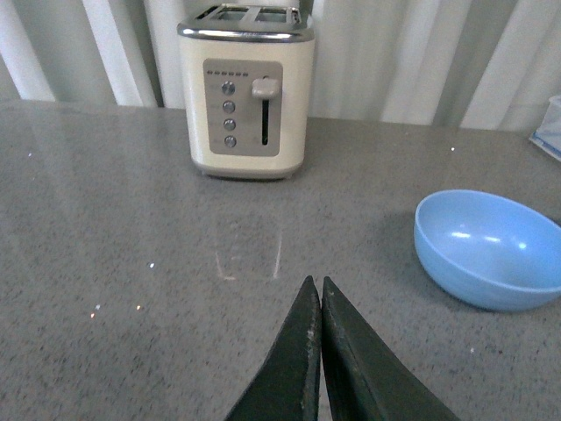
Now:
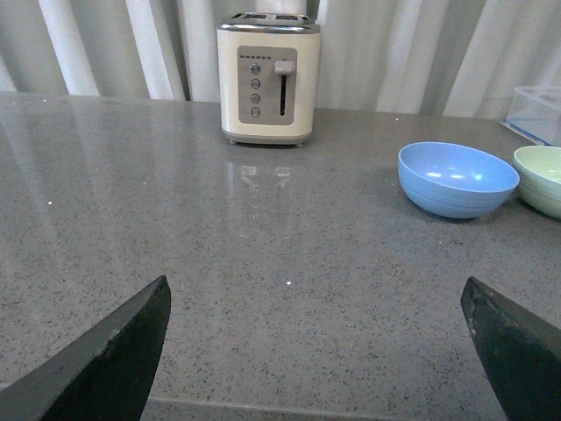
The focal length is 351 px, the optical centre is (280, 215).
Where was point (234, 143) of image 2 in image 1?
[207, 176]
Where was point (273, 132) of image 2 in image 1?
[255, 165]
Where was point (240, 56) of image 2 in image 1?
[208, 72]
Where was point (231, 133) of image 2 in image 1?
[202, 165]
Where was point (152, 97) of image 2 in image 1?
[119, 103]
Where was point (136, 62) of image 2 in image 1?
[97, 61]
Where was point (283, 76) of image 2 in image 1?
[264, 100]
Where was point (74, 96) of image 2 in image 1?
[25, 100]
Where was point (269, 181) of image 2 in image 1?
[246, 237]
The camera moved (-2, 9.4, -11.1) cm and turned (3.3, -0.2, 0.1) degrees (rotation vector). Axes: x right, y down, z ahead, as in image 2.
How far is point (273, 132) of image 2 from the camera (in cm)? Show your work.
Match in image 1: (255, 165)
Lens distortion: small
With the camera's turn undone = (255, 165) rotated by (-3.3, 0.2, -0.1) degrees = (256, 186)
Shift in y = 186 − 132 = 54 px
Pixels from centre = 186 − 215 = -29 px
Depth = (focal length × move down − pixels from centre × move ahead) ÷ shift = (351 × 9.4 − (-29) × (-11.1)) ÷ 54 = (3299.4 − 321.9) ÷ 54 = 2977.5 ÷ 54 = 55.1 cm
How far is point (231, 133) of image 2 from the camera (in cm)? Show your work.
Match in image 1: (202, 165)
Lens distortion: small
With the camera's turn undone = (202, 165) rotated by (-3.3, 0.2, -0.1) degrees = (204, 186)
Shift in y = 186 − 133 = 53 px
Pixels from centre = 186 − 215 = -29 px
Depth = (focal length × move down − pixels from centre × move ahead) ÷ shift = (351 × 9.4 − (-29) × (-11.1)) ÷ 53 = (3299.4 − 321.9) ÷ 53 = 2977.5 ÷ 53 = 56.2 cm
